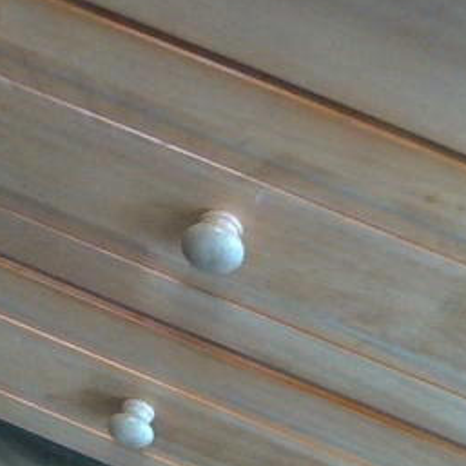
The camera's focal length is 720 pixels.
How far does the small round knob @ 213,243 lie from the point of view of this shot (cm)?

Around 28.4 cm.

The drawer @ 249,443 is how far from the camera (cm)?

39.2 cm or so.

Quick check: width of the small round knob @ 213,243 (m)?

Approximately 0.024 m.

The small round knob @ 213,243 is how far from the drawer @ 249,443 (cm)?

It's about 16.1 cm.

